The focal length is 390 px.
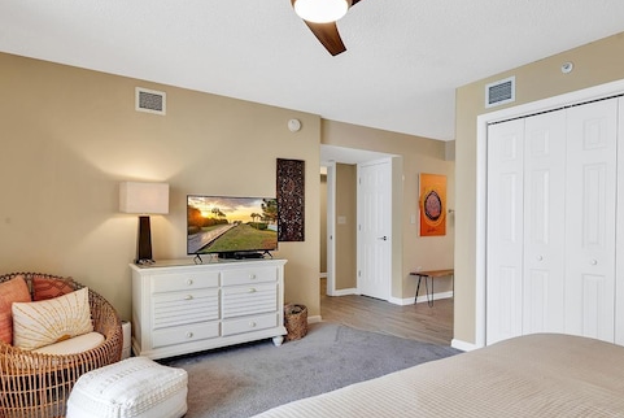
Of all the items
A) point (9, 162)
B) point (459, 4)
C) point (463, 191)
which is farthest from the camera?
point (463, 191)

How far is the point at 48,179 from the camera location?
309cm

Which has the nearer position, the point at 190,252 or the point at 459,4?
the point at 459,4

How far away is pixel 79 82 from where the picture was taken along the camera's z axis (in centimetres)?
326

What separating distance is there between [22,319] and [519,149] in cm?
387

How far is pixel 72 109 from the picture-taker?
3213 millimetres

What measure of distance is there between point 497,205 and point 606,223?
811 mm

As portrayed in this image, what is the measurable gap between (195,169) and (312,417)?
3.17m

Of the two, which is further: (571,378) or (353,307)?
(353,307)

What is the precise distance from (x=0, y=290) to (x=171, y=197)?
1531 millimetres

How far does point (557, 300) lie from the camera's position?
10.1 ft

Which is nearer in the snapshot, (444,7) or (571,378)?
(571,378)

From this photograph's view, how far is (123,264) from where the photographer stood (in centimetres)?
340

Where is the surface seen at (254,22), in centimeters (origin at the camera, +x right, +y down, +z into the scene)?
(-37, -118, 258)

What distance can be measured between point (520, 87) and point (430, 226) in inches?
119

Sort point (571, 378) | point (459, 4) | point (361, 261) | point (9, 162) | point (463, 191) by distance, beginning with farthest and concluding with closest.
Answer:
point (361, 261) → point (463, 191) → point (9, 162) → point (459, 4) → point (571, 378)

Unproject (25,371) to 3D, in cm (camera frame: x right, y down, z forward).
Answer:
(-164, 93, 215)

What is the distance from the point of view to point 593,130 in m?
2.93

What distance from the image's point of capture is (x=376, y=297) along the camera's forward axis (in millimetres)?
6119

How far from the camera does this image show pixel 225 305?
344 cm

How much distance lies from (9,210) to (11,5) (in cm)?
144

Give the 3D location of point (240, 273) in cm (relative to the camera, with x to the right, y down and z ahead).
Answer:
(-65, 59, 355)

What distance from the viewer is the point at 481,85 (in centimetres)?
364
